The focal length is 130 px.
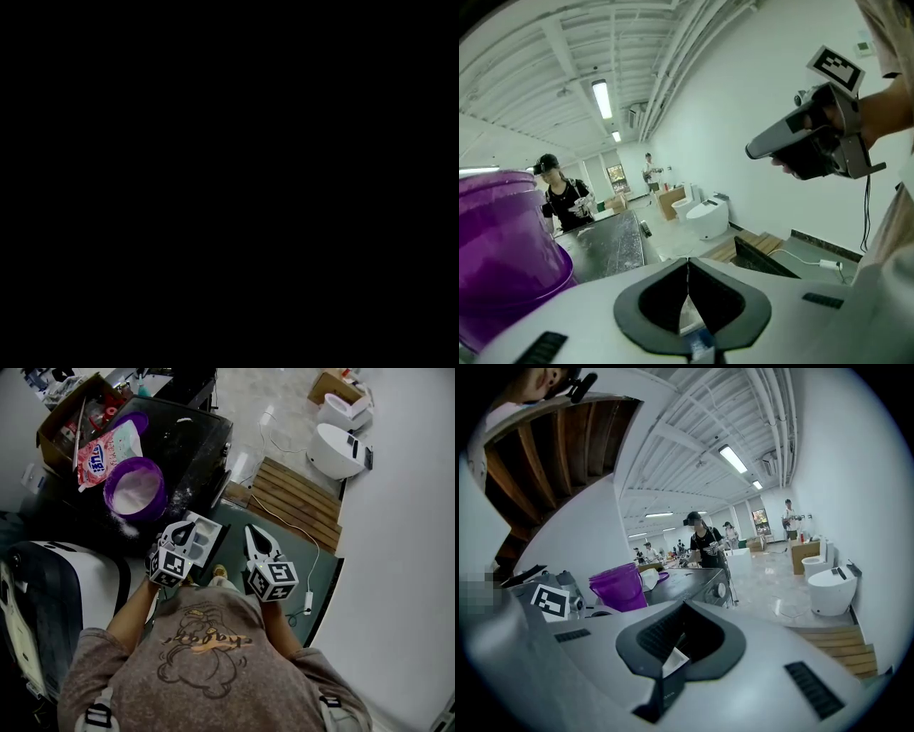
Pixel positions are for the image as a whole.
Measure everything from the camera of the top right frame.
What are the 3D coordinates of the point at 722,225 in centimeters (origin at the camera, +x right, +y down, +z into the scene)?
(58.2, 68.9, 193.2)

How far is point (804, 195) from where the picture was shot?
957mm

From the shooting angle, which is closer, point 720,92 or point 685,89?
point 720,92

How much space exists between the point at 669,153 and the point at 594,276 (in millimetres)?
3726

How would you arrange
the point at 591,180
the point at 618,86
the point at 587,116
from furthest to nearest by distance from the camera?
the point at 591,180
the point at 587,116
the point at 618,86

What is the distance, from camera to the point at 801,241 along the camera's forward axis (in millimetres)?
1021

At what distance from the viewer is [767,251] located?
1.143m

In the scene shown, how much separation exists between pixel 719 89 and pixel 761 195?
1.426 m

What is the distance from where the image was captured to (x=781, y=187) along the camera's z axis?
116.5 centimetres

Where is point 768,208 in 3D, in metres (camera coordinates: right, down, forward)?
(0.988, 0.300, 1.368)

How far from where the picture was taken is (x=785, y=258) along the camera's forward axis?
36.57 inches

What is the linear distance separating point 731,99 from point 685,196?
216.0 centimetres

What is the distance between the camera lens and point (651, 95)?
2.137m

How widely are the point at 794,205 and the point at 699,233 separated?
52.90 inches

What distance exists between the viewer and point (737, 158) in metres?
1.614

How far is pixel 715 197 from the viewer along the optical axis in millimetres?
2163

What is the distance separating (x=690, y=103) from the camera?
207.1 cm

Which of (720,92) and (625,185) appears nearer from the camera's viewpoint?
(720,92)

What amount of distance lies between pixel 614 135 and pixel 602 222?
13.404 ft

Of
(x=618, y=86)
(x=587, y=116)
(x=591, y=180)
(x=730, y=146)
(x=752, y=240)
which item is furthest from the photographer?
(x=591, y=180)

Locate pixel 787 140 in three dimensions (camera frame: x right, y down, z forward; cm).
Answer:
(12.0, -5.3, 13.0)

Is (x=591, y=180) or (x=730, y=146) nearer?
(x=730, y=146)

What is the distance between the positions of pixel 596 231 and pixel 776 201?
5.207ft
